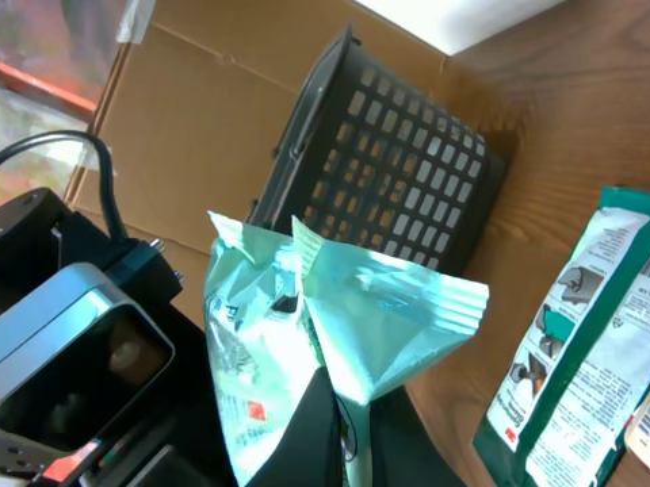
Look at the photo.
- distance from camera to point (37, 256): 0.189 m.
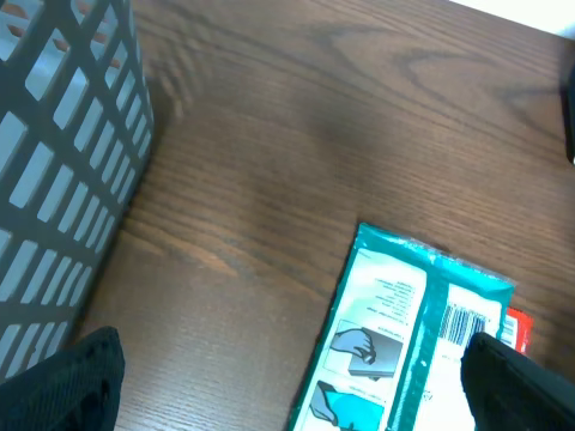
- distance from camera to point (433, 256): 0.321 m.
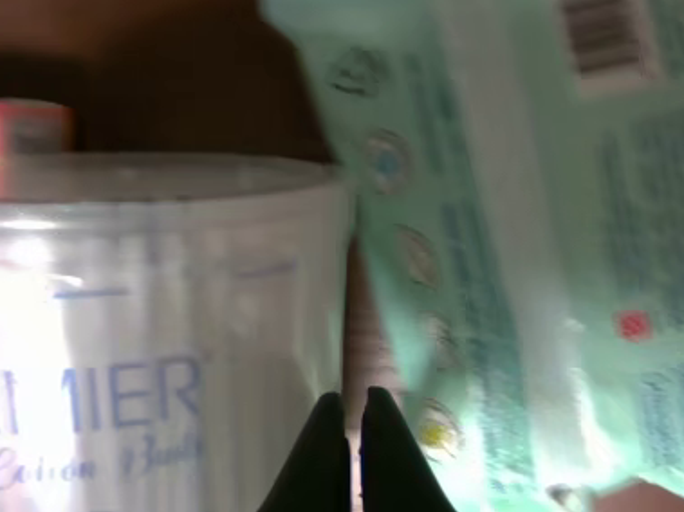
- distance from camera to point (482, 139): 0.109 m.
